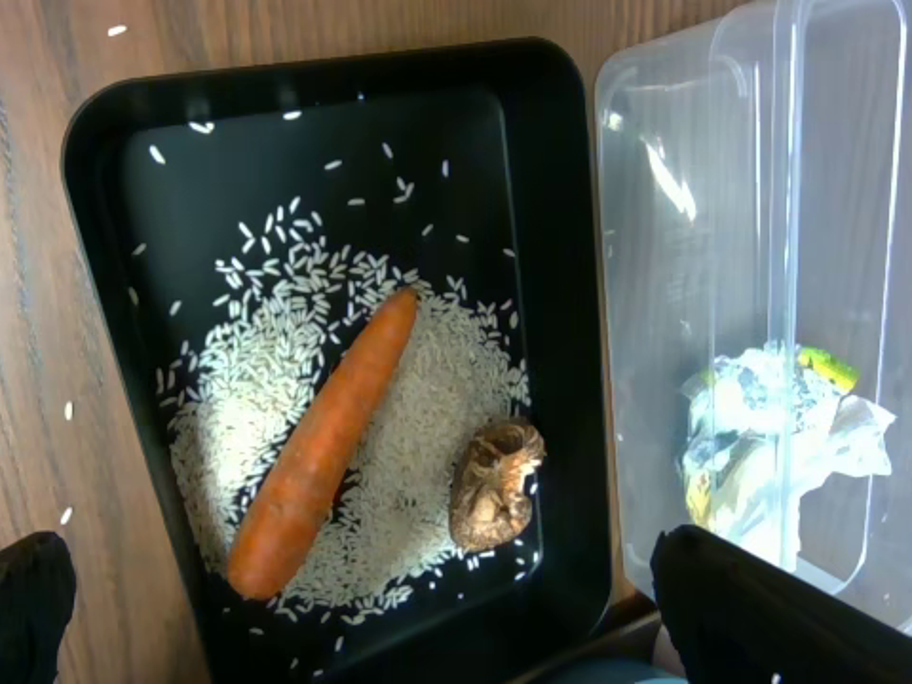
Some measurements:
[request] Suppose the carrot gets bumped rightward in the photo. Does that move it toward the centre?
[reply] yes
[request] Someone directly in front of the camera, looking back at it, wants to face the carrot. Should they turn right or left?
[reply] right
